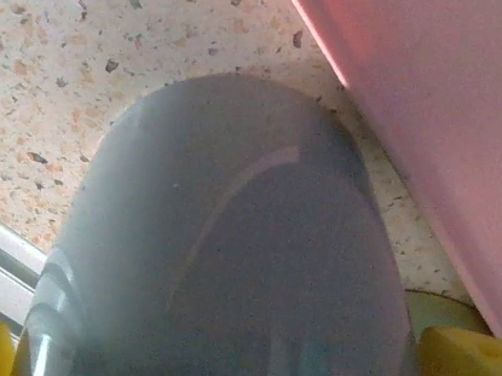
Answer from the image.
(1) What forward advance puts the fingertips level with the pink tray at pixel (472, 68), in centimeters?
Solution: 4 centimeters
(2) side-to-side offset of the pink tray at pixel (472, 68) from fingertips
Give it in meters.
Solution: 0.06 meters to the right
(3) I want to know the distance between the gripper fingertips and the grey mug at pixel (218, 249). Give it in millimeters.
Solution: 28 millimeters
